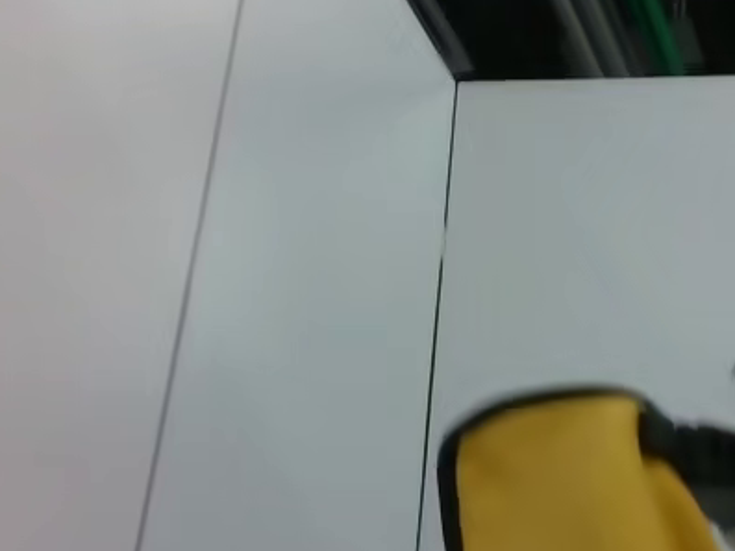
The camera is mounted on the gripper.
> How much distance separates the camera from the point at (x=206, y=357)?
76.1 centimeters.
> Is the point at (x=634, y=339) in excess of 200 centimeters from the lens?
No.
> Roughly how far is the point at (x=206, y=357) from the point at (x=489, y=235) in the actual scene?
47.8 centimeters.
